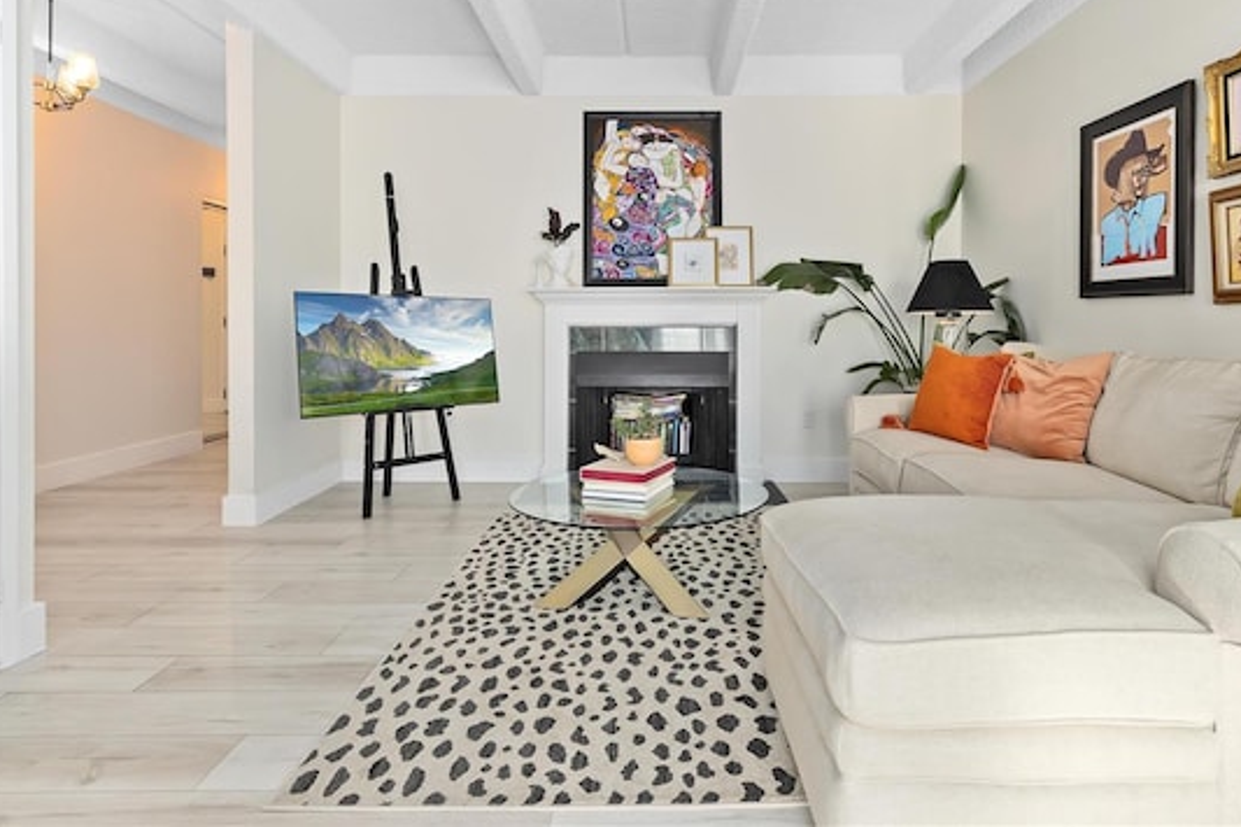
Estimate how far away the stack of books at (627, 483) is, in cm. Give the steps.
Edge pixels: (579, 489), (674, 485)
Actual size ~ 30.6 cm
Apparent size = sqrt((674 - 579)**2 + (489 - 485)**2) = 95 px
Focal length ~ 730 px
Depth = focal length * actual size / apparent size = 730 * 30.6 / 95 = 235.1 cm
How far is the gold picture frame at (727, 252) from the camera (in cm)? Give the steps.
Edge pixels: (730, 226), (730, 286)
Actual size ~ 37.6 cm
Apparent size = 286 - 226 = 60 px
Depth = focal length * actual size / apparent size = 730 * 37.6 / 60 = 457.5 cm
